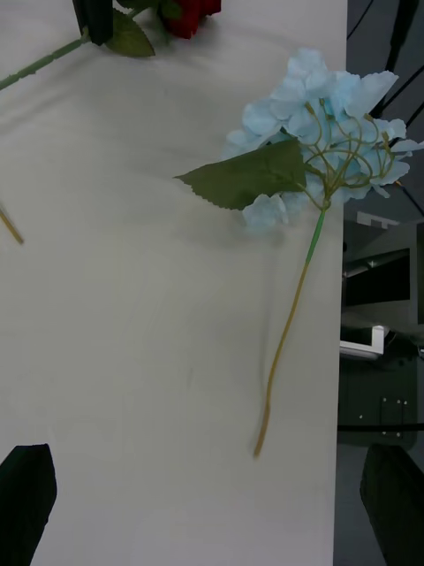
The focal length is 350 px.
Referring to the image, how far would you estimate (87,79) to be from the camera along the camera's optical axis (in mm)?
320

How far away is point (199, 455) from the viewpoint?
25.8 centimetres

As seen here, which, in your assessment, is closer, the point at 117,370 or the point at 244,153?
the point at 117,370

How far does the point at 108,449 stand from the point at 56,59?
343 mm

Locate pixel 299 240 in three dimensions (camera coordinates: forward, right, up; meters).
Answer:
(0.317, 0.082, 0.039)

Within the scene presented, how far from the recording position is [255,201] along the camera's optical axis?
0.294 m

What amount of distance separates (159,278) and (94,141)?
137 millimetres

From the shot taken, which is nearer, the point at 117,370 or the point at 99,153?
the point at 117,370

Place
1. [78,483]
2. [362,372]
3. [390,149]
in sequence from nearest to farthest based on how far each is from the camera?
[78,483] → [390,149] → [362,372]

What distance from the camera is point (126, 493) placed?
24.3 centimetres

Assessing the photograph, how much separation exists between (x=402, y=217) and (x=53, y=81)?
1277 millimetres

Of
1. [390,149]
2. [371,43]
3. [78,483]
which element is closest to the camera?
[78,483]

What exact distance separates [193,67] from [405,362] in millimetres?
927

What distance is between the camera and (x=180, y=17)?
1.063ft

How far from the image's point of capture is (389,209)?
49.81 inches

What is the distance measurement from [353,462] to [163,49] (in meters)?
1.070

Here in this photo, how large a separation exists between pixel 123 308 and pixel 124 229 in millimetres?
67

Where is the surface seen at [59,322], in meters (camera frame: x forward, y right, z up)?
(0.263, -0.115, -0.030)

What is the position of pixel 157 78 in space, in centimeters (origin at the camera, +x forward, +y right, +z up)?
(33.3, -5.1, 19.9)

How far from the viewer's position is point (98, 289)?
274mm

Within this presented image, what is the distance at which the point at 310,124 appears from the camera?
0.274 meters

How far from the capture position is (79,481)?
24.0 centimetres

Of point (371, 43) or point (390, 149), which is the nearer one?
point (390, 149)
